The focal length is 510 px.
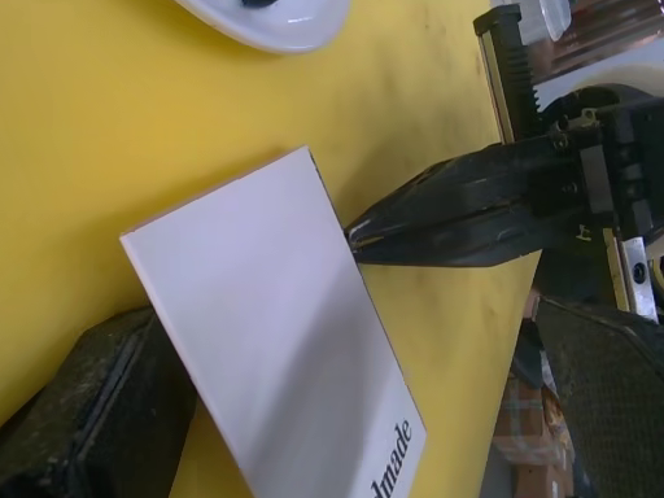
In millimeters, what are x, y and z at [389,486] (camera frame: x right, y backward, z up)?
(13, -114, -54)

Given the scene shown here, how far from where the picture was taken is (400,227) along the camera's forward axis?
0.13 m

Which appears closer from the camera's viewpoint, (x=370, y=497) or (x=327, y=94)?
(x=370, y=497)

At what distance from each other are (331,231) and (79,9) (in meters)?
0.07

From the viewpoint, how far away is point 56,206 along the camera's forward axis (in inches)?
3.17

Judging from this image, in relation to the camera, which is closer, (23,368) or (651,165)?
(23,368)

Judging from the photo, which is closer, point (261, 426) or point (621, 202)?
point (261, 426)

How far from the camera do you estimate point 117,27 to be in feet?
0.32

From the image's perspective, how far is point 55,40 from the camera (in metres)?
0.09

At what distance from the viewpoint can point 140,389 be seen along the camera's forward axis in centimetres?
6.7

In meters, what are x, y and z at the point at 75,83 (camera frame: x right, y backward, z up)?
(-0.044, -0.088, 0.028)

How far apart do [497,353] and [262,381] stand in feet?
0.62

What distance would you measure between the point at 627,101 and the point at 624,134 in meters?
0.02

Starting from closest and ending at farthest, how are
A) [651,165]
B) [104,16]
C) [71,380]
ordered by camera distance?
1. [71,380]
2. [104,16]
3. [651,165]

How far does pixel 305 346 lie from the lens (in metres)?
0.10

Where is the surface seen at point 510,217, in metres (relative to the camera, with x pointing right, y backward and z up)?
(0.049, -0.142, 0.009)

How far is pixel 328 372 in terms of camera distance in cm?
10.3

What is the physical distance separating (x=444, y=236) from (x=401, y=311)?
39 millimetres

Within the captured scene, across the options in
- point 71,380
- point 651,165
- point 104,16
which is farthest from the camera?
point 651,165

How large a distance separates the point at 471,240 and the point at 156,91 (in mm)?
85

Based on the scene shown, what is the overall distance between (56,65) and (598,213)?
13.8 centimetres

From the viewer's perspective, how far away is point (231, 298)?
82 mm

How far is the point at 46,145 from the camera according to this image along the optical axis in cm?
8.1
